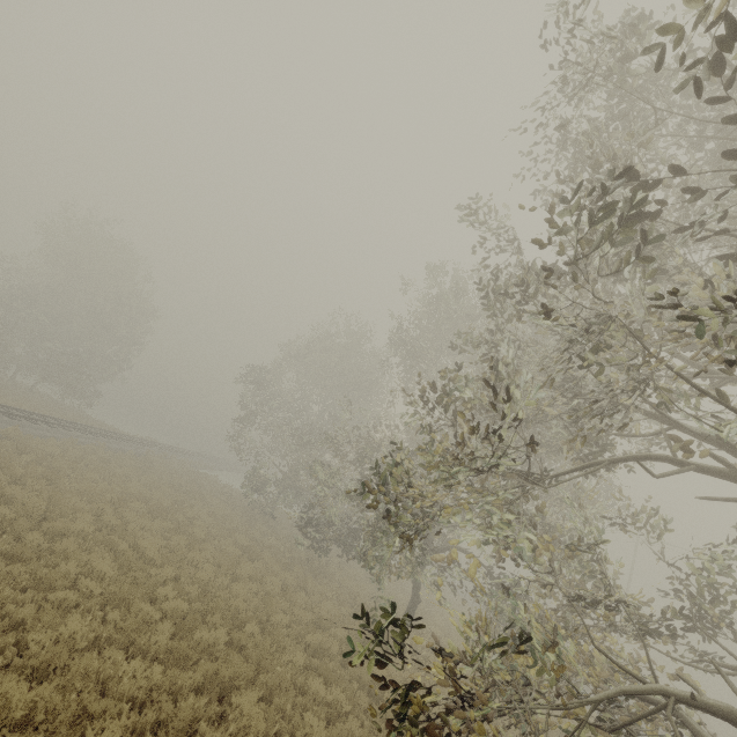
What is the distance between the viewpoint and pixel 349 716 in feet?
25.2

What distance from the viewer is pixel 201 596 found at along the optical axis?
33.2ft

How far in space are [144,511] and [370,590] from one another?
12.6m

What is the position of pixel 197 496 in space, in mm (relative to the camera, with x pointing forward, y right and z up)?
(22247, -10303, -7748)

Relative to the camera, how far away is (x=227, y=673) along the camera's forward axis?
23.1 ft

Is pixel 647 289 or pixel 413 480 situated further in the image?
pixel 413 480

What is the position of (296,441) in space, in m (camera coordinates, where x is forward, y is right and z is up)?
(26.20, -5.08, -5.18)

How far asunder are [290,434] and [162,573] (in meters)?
15.5

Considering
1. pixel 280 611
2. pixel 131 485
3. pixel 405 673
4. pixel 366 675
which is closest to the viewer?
pixel 366 675

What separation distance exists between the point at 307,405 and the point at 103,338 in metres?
19.9

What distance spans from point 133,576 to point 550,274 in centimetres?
1176

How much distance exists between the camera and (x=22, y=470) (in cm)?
1305

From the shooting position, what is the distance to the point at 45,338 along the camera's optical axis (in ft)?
105

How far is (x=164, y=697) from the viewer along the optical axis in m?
6.01

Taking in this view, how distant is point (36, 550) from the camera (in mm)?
8970

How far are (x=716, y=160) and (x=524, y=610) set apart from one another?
9.28 meters

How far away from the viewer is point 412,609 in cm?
1632

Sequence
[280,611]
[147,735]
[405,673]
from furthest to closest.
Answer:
[280,611]
[405,673]
[147,735]

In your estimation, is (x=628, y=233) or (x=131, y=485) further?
(x=131, y=485)

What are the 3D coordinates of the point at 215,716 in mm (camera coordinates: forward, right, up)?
(6575, -2719, -6208)

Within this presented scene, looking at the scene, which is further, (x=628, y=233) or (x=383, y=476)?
(x=383, y=476)

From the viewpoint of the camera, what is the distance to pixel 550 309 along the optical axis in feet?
14.0

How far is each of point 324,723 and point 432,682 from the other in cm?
616
